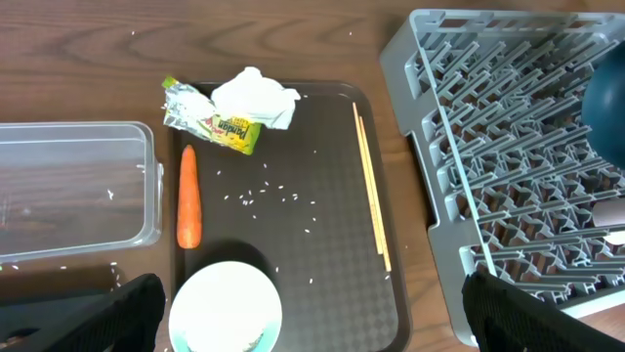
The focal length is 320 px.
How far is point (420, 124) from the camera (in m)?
0.473
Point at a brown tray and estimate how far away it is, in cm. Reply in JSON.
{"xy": [346, 313], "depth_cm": 41.9}
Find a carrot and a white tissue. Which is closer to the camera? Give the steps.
Carrot: pixel (189, 206), depth ≈ 39.3 cm
White tissue: pixel (252, 98), depth ≈ 44.9 cm
Compare the depths: 39.3 < 44.9
Answer: carrot
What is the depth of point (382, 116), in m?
0.527
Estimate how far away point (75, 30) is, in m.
0.452
